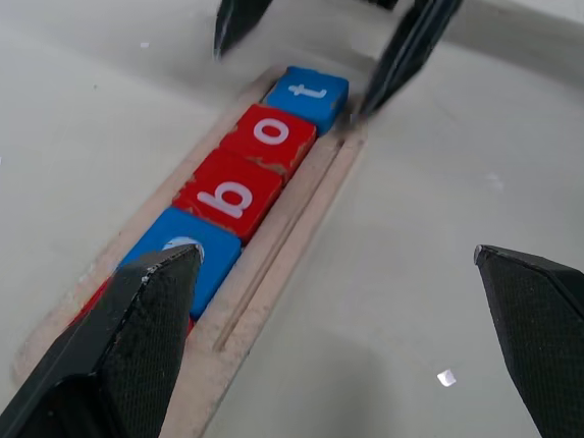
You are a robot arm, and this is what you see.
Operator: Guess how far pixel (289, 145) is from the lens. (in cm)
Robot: 16.9cm
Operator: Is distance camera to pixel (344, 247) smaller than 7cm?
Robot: nope
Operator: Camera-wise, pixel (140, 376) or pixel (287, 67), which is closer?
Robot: pixel (140, 376)
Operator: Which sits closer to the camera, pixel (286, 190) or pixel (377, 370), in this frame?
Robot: pixel (377, 370)
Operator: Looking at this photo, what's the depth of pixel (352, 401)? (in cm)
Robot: 12.2cm
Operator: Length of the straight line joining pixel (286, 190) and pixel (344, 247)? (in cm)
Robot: 3.4cm
